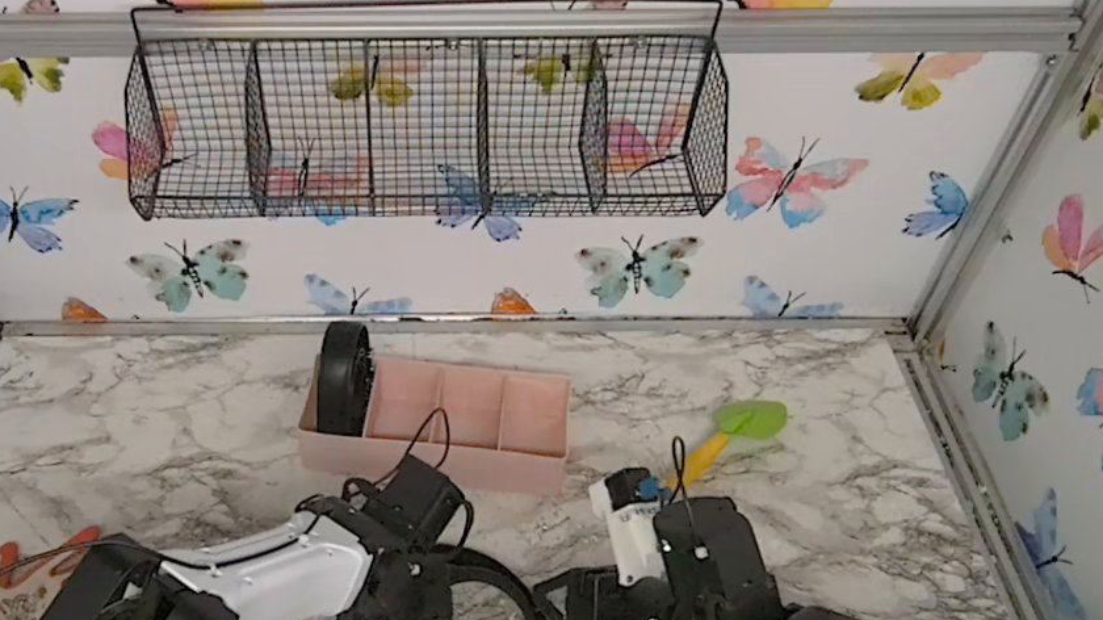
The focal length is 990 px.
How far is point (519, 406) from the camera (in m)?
1.15
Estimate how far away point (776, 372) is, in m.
1.19
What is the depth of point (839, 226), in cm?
116.4
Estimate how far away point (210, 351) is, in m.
1.21
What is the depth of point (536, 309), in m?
1.27
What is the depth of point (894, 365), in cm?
120.1
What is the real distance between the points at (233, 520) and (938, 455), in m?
0.79
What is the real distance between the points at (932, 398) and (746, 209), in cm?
32.7
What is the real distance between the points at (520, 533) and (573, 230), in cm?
39.2
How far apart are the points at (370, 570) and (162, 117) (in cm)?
56.2
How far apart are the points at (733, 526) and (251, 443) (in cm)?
60.0
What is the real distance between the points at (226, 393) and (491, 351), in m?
0.33
